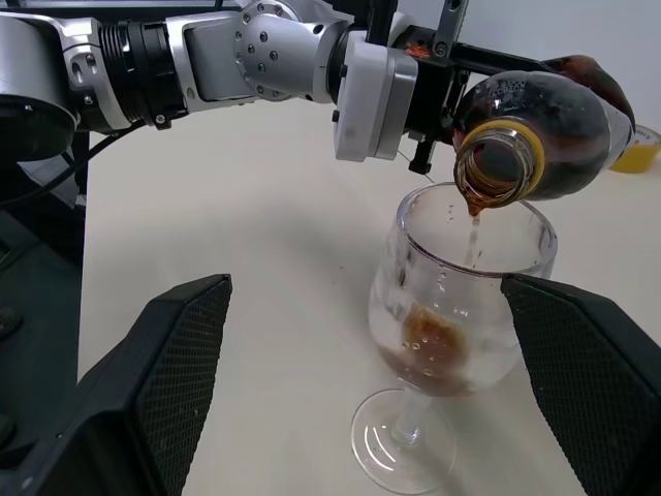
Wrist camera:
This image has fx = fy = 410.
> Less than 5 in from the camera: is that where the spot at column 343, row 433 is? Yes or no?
no
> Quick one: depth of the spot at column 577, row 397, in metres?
roughly 0.072 m
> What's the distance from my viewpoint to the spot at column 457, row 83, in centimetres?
roughly 18.2 cm
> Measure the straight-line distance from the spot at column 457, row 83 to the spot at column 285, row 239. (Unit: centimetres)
roughly 23.4 cm
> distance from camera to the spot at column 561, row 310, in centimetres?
roughly 8.0 cm
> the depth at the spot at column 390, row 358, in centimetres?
roughly 20.6 cm
